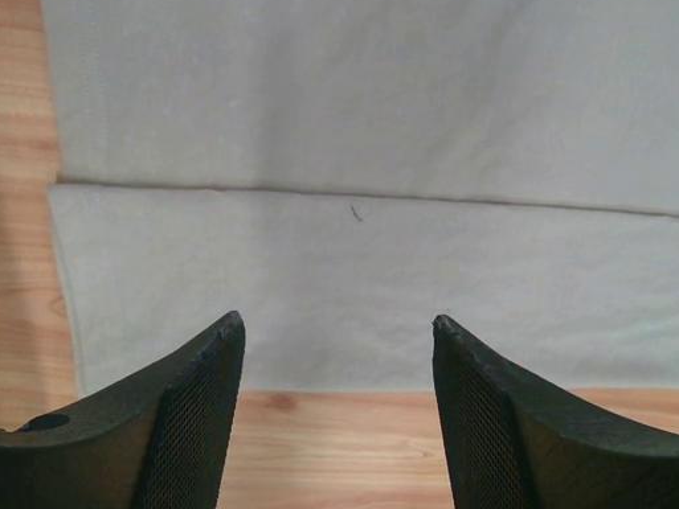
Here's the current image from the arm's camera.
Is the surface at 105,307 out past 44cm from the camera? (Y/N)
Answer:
N
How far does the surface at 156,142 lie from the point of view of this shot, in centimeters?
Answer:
23.7cm
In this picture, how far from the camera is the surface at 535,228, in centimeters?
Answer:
27.3cm
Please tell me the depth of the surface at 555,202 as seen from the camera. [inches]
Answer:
10.6in
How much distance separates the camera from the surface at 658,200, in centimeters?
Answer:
27.5cm
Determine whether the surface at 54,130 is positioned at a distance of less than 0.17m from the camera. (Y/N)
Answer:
N
